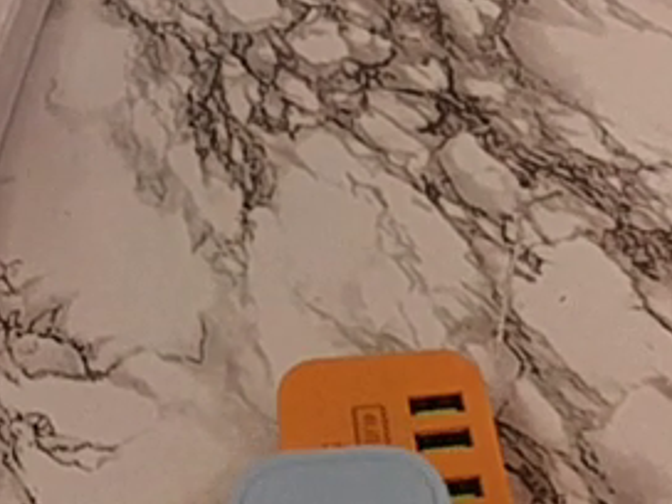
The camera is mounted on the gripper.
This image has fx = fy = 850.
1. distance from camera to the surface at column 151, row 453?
22 centimetres
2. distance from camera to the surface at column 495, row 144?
30 centimetres
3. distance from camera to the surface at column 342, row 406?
19 centimetres
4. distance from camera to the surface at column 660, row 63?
34 centimetres
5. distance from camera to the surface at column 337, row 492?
10 centimetres
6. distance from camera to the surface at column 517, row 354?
24 centimetres
